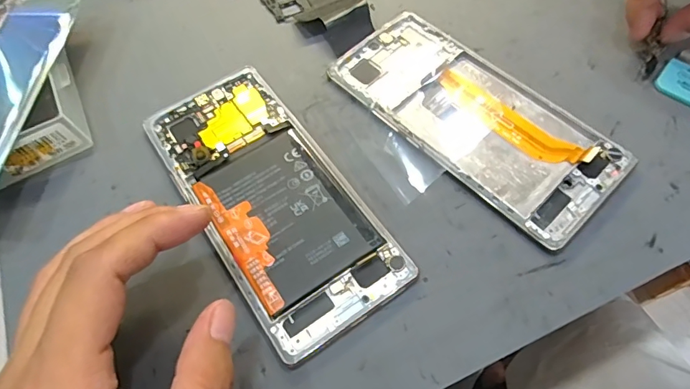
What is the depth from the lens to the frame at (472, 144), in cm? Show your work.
Edge pixels: (374, 31), (599, 207)
True size across the view: about 15.7 cm
Size in pixels = sqrt((599 - 374)^2 + (207 - 31)^2) = 286 px
Focal length: about 460 px
Depth = focal length * true size / size in pixels = 460 * 15.7 / 286 = 25.3 cm
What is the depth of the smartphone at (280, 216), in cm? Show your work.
Edge pixels: (199, 90), (356, 324)
True size across the view: about 14.3 cm
Size in pixels = sqrt((356 - 199)^2 + (324 - 90)^2) = 282 px
Depth = focal length * true size / size in pixels = 460 * 14.3 / 282 = 23.3 cm
